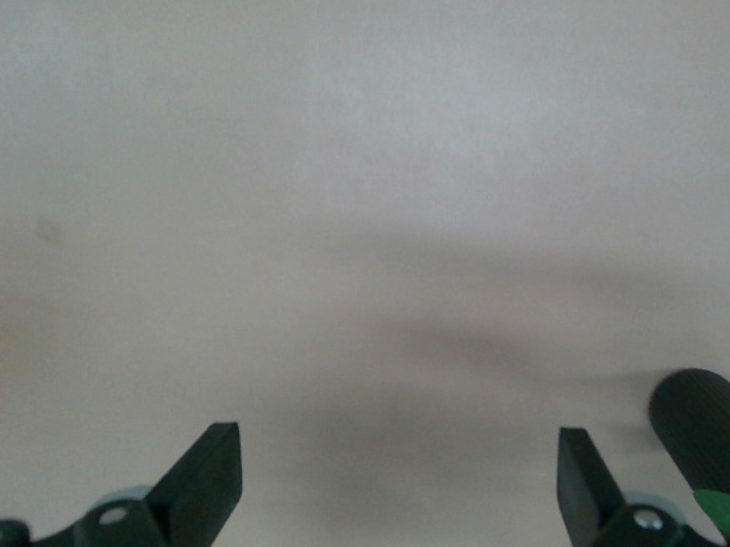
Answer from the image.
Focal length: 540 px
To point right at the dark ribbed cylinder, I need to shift 24.7 cm to the right and 14.0 cm down.
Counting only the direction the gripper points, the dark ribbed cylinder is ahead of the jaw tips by 25.6 cm.
